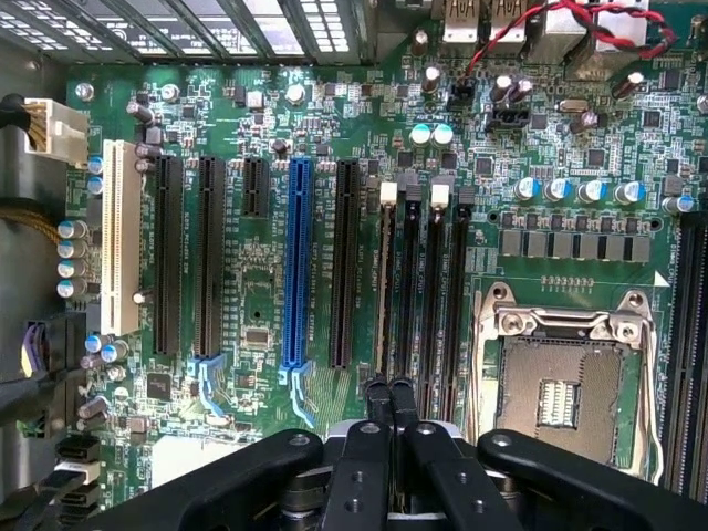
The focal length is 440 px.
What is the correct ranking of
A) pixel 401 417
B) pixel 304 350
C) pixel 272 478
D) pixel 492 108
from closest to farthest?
pixel 272 478 < pixel 401 417 < pixel 492 108 < pixel 304 350

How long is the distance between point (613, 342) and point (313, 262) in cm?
13.3

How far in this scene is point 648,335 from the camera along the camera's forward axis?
0.18 meters

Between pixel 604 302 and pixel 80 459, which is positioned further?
pixel 80 459

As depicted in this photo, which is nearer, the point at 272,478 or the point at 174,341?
the point at 272,478

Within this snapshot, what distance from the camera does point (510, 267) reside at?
0.19 meters

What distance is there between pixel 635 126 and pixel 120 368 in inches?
10.02

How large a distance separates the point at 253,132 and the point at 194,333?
9.6 centimetres

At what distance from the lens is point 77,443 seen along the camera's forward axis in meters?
0.21

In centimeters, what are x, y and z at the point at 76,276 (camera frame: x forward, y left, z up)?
(20.3, 13.0, -0.3)

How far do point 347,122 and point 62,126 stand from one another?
120mm

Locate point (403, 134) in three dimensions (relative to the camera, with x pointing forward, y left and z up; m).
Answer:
(0.189, -0.022, 0.059)

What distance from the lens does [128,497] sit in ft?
0.69

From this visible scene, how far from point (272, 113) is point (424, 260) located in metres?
0.09

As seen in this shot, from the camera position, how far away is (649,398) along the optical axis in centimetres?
18.0

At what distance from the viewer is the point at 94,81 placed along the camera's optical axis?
200 millimetres

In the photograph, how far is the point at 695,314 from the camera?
0.18 metres

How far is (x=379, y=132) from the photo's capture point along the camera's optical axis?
0.19 metres

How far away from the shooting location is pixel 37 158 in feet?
0.64

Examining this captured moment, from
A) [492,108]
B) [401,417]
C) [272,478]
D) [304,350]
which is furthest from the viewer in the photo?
[304,350]

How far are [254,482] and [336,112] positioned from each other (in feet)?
0.50

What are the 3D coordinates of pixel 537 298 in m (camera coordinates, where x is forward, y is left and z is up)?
(0.187, -0.079, -0.012)

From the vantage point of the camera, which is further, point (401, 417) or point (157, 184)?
point (157, 184)
